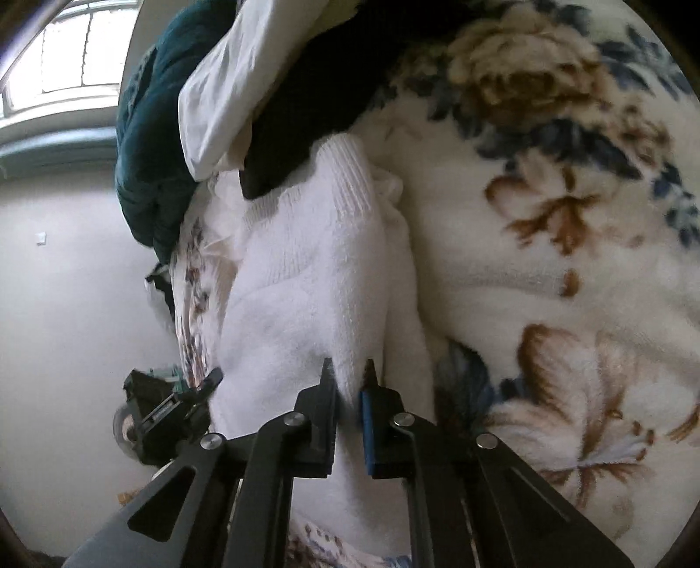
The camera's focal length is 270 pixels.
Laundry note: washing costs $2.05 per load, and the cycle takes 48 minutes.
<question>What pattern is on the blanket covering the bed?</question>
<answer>Large brown and blue flowers</answer>
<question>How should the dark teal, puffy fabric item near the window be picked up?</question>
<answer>Grip a thick fold of the fabric and lift it slowly so it doesn't drag the other clothes along.</answer>
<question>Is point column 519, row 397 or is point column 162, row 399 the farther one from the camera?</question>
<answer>Point column 162, row 399.</answer>
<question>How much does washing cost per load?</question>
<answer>Washing costs $2.05 per load.</answer>
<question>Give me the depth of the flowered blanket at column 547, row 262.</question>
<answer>10.2 cm.</answer>
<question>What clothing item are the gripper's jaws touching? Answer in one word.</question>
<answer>Sweater</answer>
